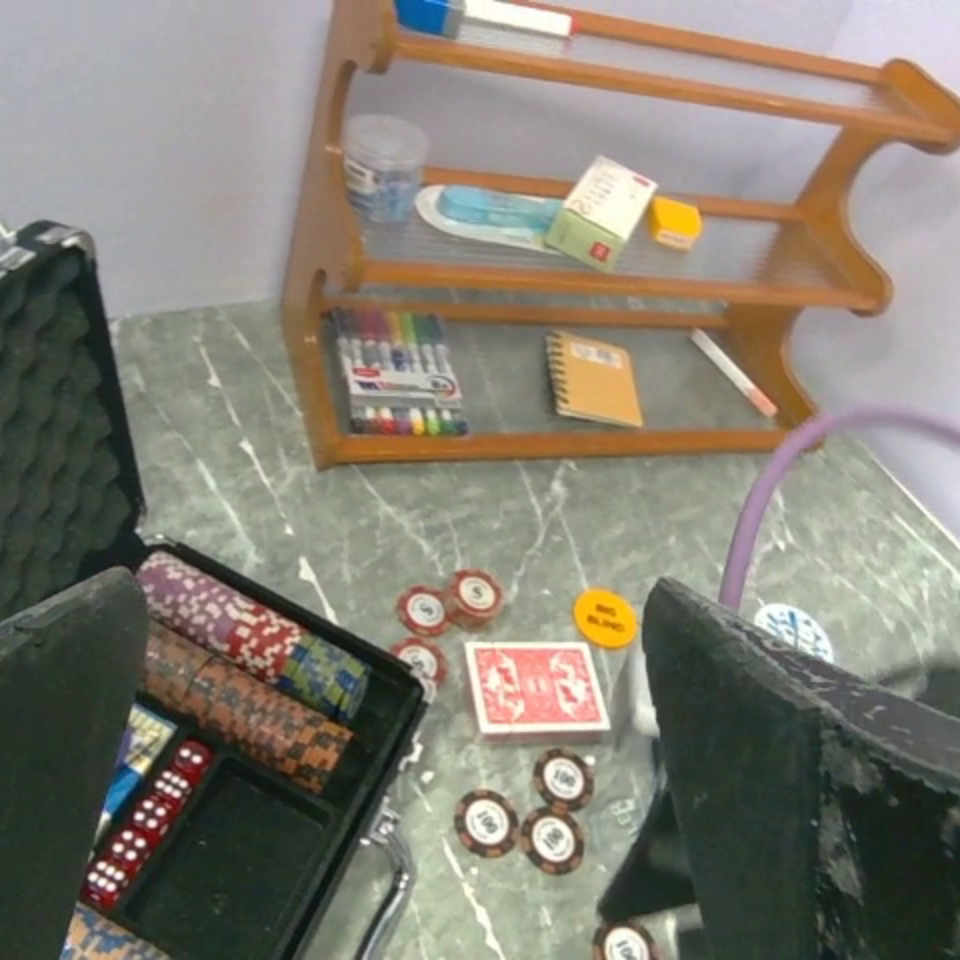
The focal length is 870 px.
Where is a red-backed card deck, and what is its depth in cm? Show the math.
Location: (537, 691)
Opposite edges: (537, 643), (537, 739)
Apparent size = 739 - 643 = 96 px
True size ≈ 6.6 cm
Depth = focal length × true size / apparent size = 870 × 6.6 / 96 = 59.8 cm
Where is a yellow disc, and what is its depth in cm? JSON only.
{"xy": [601, 609], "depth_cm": 64.7}
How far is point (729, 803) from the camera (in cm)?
10.5
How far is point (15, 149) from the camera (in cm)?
58.5
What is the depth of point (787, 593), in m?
0.712
